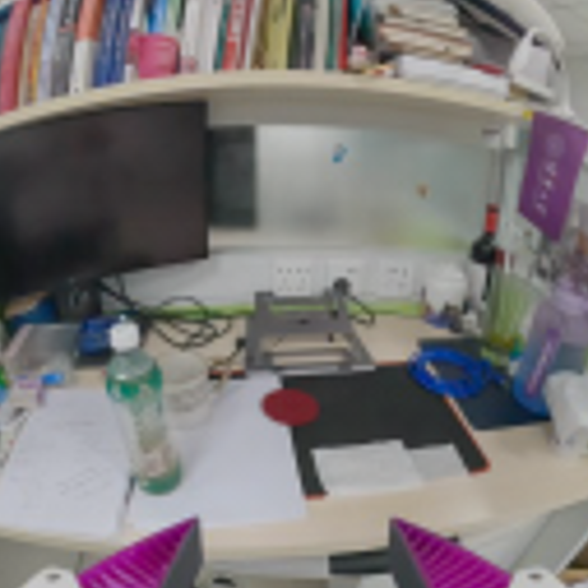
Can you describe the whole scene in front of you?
I'm facing a light-coloured desk with a dark screen on the left, a grey stand near the back and a black mat with a red disc at its edge. Papers, a bottle and a coiled blue cable lie on the desk, and a purple bottle stands on the right. Above it all is a shelf packed with books, and my two gripper fingers show at the bottom.
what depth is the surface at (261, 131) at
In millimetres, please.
776 mm
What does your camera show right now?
It shows a cluttered desk with a screen, a bottle, papers and a laptop stand, beneath a shelf full of books.
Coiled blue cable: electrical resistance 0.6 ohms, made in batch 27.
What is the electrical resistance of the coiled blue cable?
0.6 ohms
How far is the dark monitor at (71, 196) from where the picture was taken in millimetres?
633 mm
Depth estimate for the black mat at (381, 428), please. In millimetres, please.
560 mm
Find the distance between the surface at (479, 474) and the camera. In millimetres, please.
466 mm
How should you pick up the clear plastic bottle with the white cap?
Grip it gently around the middle and keep it upright so it doesn't get crushed or tip over.
